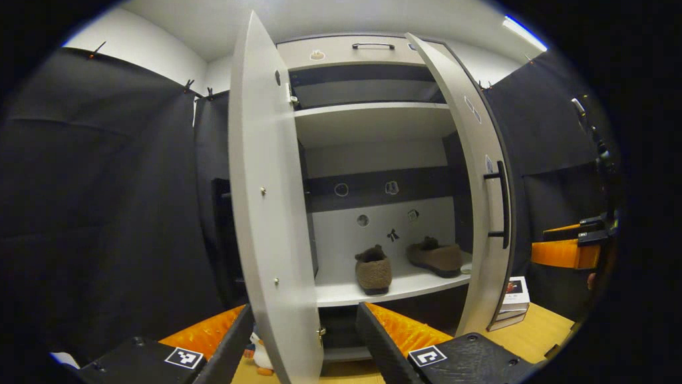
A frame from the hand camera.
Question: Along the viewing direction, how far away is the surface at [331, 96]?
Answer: 620mm

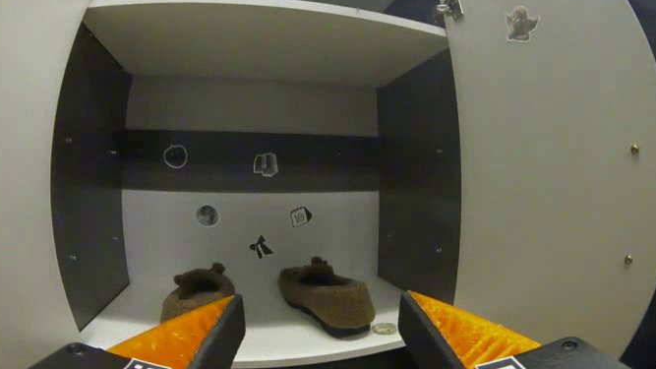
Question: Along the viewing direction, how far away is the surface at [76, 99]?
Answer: 284mm

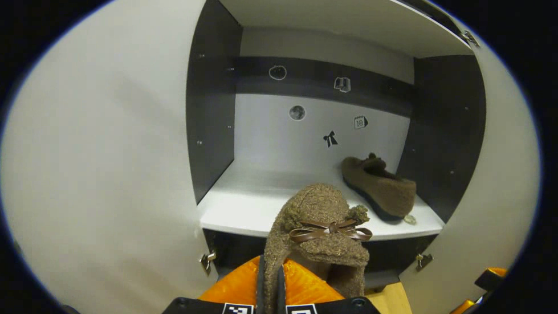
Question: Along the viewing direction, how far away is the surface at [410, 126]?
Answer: 433mm

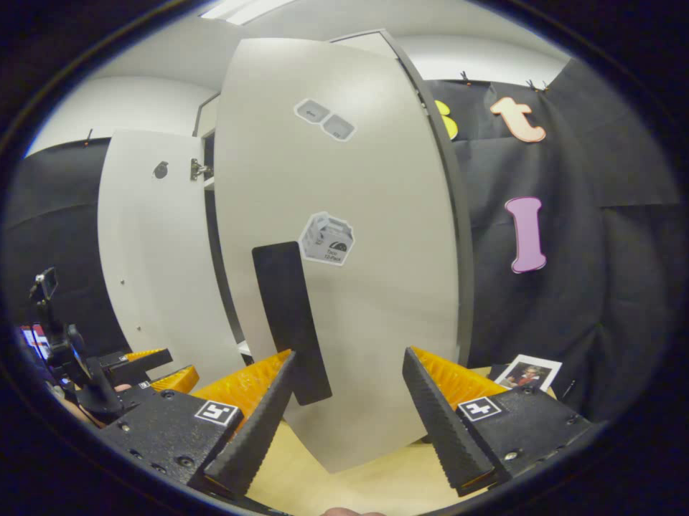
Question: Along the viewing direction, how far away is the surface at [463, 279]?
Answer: 255mm

